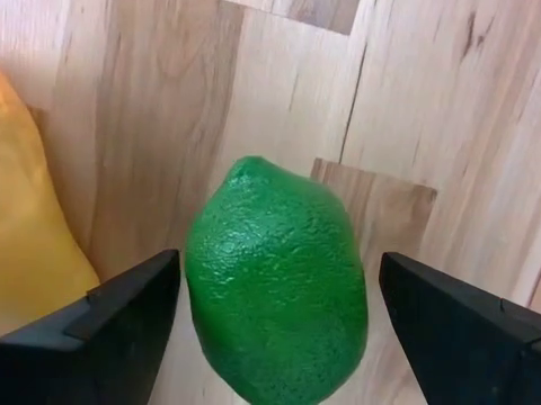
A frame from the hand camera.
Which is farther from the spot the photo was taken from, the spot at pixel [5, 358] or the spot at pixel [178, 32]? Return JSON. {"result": "spot at pixel [178, 32]"}
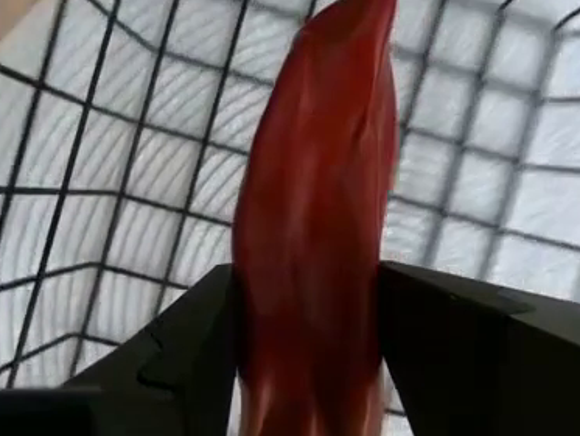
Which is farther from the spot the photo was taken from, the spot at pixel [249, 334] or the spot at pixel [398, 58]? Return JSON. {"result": "spot at pixel [398, 58]"}
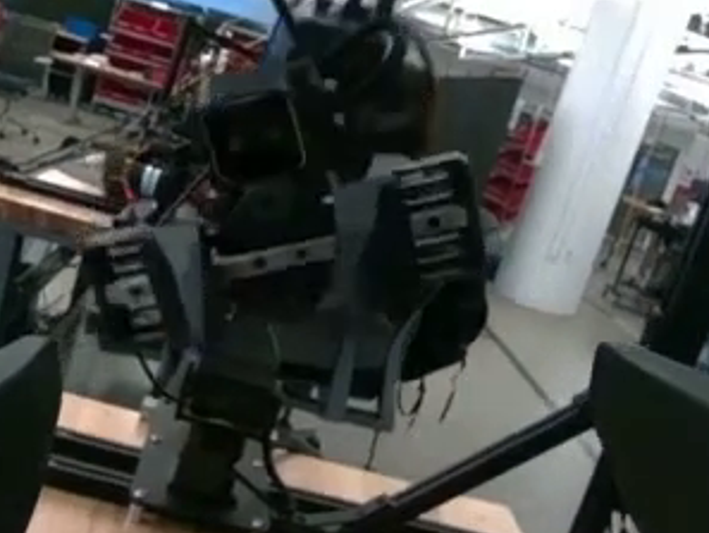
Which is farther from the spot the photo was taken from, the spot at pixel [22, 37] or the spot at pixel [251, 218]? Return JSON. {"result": "spot at pixel [22, 37]"}
